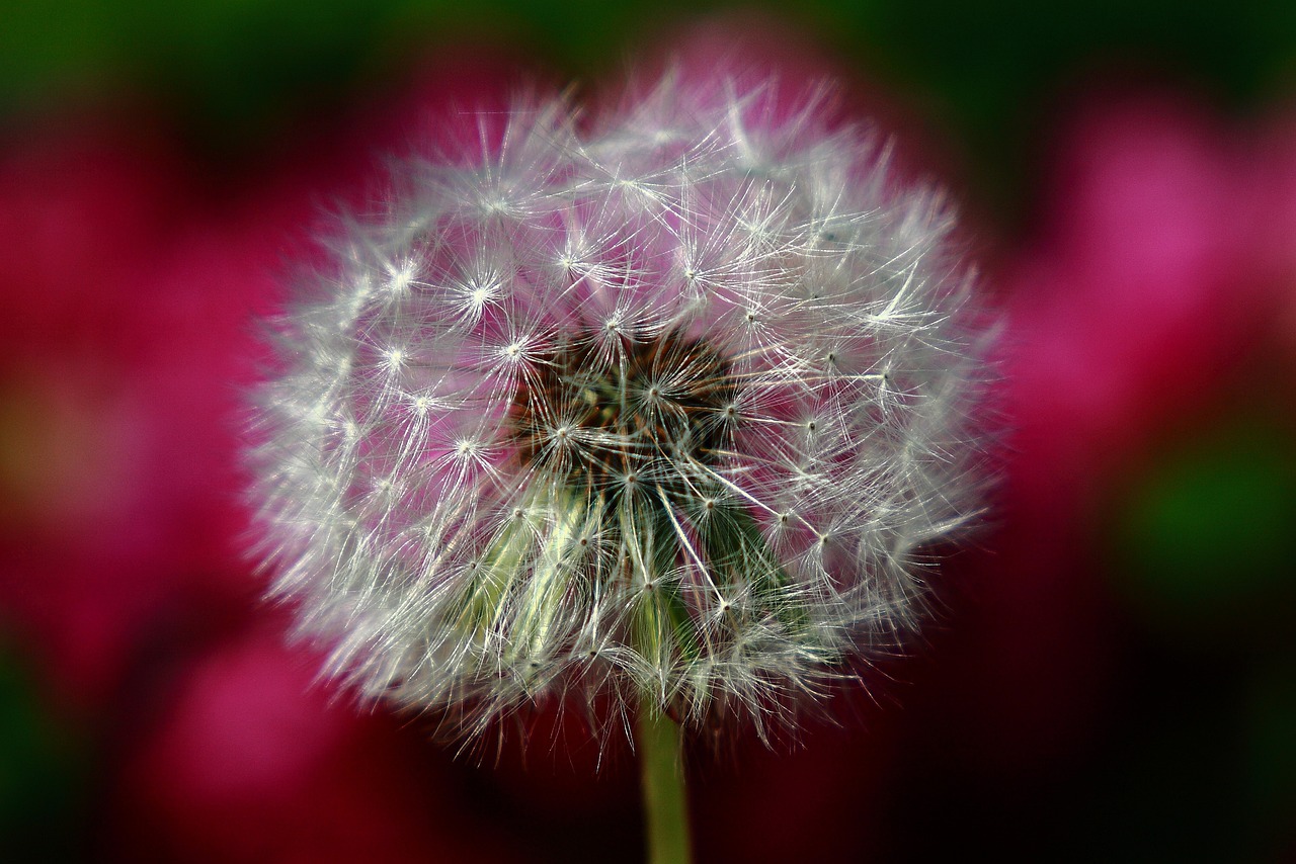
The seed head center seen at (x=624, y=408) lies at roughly 3 inches from the camera.
